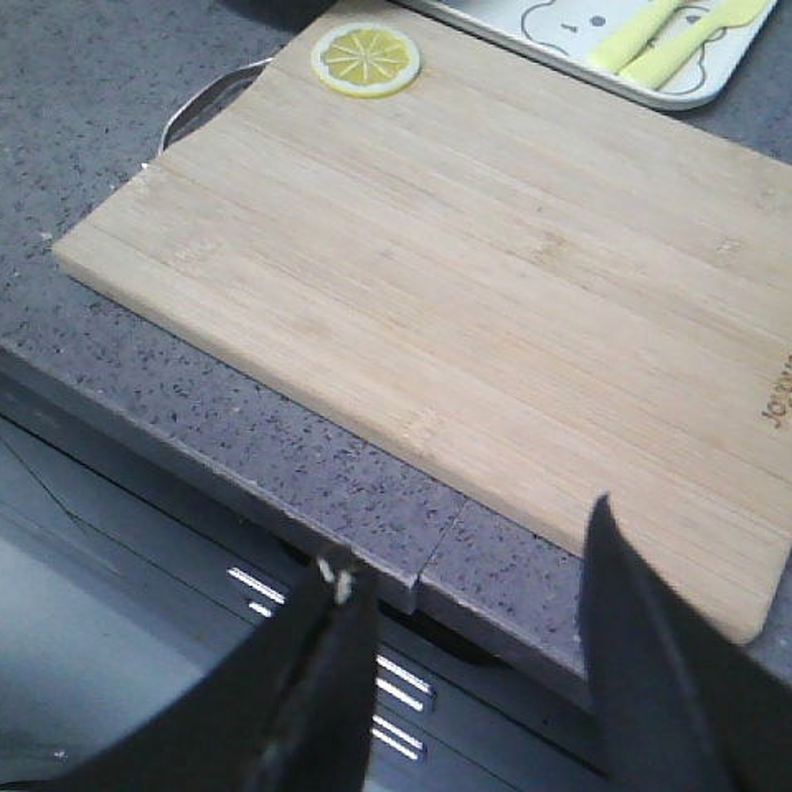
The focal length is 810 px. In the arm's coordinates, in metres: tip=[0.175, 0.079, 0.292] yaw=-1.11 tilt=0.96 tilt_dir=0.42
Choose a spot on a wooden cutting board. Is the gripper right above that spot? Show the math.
Wooden cutting board: at (565, 297)
Going straight down, the gripper lands at: (450, 787)
Gap right in the picture: about 0.051 m
Gap up in the picture: about 0.195 m
Picture right, in the arm's axes = (cos(yaw), sin(yaw)) = (cos(-1.11), sin(-1.11)) = (0.445, -0.896)
Picture up, in the arm's axes = (-sin(yaw), cos(yaw)) = (0.896, 0.445)
Move = gap right * picture right + gap up * picture up = 0.051 * (0.445, -0.896) + 0.195 * (0.896, 0.445) = (0.197, 0.041) m
Target = tip + move = (0.175, 0.079) + (0.197, 0.041) = (0.372, 0.120) m
Length of the move = sqrt(0.197^2 + 0.041^2) = 0.201 m
Lined up (within 0.02 m)? 0.201 >= 0.02, so no
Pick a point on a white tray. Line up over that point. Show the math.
White tray: at (550, 32)
Going straight down, the gripper lands at: (450, 787)
Gap right in the picture: about 0.059 m
Gap up in the picture: about 0.402 m
Picture right, in the arm's axes = (cos(yaw), sin(yaw)) = (cos(-1.11), sin(-1.11)) = (0.445, -0.896)
Picture up, in the arm's axes = (-sin(yaw), cos(yaw)) = (0.896, 0.445)
Move = gap right * picture right + gap up * picture up = 0.059 * (0.445, -0.896) + 0.402 * (0.896, 0.445) = (0.386, 0.126) m
Target = tip + move = (0.175, 0.079) + (0.386, 0.126) = (0.561, 0.205) m
Length of the move = sqrt(0.386^2 + 0.126^2) = 0.406 m
Lined up already (within 0.02 m)? 0.406 >= 0.02, so no
